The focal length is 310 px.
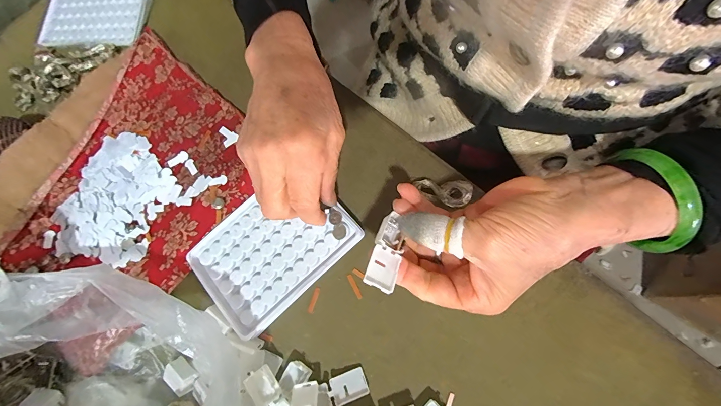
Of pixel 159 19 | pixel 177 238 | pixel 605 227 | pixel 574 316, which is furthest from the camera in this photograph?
pixel 159 19

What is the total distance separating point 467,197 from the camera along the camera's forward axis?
26.1cm

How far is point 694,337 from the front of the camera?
803 millimetres

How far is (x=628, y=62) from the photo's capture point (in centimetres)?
16.8

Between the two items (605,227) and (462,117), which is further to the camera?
(462,117)

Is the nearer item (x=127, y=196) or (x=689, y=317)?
(x=127, y=196)

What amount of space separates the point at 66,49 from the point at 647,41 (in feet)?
1.714

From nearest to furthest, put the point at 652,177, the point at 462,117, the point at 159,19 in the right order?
the point at 652,177 → the point at 462,117 → the point at 159,19

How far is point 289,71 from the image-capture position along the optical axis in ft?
0.679

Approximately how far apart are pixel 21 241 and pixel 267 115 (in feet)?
0.930

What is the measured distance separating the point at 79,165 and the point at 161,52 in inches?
5.77

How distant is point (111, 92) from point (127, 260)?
0.591 feet

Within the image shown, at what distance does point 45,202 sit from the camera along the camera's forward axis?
298 mm

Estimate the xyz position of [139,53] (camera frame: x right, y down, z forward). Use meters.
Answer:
(-0.241, -0.162, 0.336)

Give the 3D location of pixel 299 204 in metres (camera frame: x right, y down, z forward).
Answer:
(-0.043, 0.001, 0.216)

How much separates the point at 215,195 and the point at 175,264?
70 millimetres

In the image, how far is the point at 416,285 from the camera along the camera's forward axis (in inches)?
8.04

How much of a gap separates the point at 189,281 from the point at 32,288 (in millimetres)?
107

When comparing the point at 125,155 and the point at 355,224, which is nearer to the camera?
the point at 355,224

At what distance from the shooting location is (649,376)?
0.722 feet

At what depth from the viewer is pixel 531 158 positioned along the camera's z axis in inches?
11.73

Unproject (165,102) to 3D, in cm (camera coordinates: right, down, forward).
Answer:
(-20.1, -10.4, 31.8)

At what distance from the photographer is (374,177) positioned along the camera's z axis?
0.941 feet
